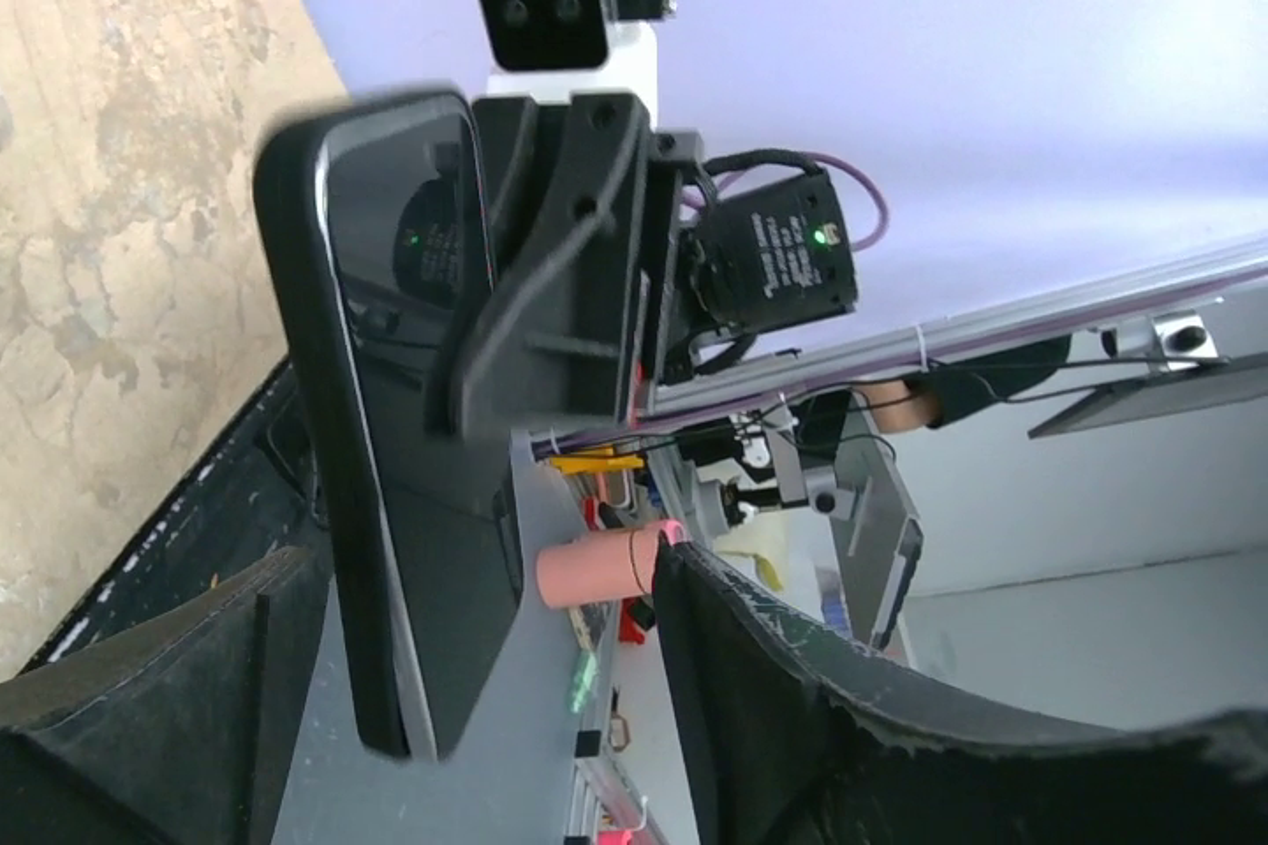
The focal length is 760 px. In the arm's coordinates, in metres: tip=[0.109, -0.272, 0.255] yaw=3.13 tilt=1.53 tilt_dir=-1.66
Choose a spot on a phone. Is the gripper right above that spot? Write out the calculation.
Phone: at (368, 198)
Where the gripper would land: (398, 579)
Error right in the picture ≈ -0.057 m
Error up in the picture ≈ 0.043 m
Picture right, in the arm's axes = (cos(yaw), sin(yaw)) = (cos(3.13), sin(3.13)) = (-1.000, 0.012)
Picture up, in the arm's axes = (-sin(yaw), cos(yaw)) = (-0.012, -1.000)
Move = error right × picture right + error up × picture up = -0.057 × (-1.000, 0.012) + 0.043 × (-0.012, -1.000) = (0.056, -0.044) m
New position = tip + move = (0.109, -0.272) + (0.056, -0.044) = (0.165, -0.316) m
Length of the move = √(0.056² + (-0.044)²) = 0.071 m
Lined up (within 0.02 m)? 0.071 ≥ 0.02, so no
